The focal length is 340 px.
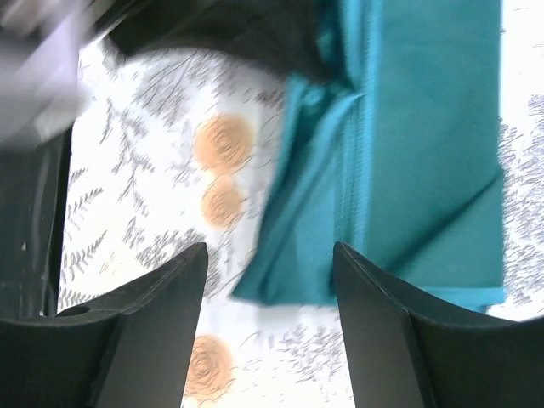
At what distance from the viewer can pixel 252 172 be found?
22.0cm

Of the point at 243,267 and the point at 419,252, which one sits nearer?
the point at 419,252

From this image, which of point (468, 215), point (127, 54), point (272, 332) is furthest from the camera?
point (272, 332)

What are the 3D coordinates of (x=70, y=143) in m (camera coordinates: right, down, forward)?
(-0.147, -0.047, 0.241)

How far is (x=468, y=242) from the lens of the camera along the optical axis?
0.180m

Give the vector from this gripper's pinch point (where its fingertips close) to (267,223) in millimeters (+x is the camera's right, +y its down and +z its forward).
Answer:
(-2, -10, 50)

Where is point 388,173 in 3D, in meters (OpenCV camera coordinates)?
(0.071, -0.021, 0.203)

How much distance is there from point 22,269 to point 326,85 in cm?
24.6

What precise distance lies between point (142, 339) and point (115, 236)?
0.566 feet

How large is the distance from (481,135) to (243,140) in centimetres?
14.6

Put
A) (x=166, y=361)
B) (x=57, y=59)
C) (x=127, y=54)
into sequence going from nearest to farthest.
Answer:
(x=57, y=59) → (x=166, y=361) → (x=127, y=54)

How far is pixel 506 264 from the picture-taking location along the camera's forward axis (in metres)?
0.194

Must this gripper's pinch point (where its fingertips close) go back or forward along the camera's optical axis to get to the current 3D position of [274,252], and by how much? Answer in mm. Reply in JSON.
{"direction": "forward", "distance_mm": 50}

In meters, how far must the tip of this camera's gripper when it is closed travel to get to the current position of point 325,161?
0.075

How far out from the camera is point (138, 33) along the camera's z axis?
11.5 cm

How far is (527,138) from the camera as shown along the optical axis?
19.8 cm

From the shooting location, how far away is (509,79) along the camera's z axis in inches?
7.94

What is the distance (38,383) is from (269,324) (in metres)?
0.172

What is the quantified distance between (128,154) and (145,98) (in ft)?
0.136

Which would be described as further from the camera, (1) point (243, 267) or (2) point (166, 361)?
(1) point (243, 267)

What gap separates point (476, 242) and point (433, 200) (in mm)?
33

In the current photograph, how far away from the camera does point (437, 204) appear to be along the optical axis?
0.196 meters

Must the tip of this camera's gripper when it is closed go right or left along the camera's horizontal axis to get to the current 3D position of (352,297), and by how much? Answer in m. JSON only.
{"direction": "right", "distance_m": 0.029}

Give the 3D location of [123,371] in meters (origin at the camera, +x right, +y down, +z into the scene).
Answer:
(-0.030, 0.033, 0.068)

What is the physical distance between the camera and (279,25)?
14.2 centimetres

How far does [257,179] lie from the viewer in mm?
219

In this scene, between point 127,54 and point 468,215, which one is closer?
point 127,54
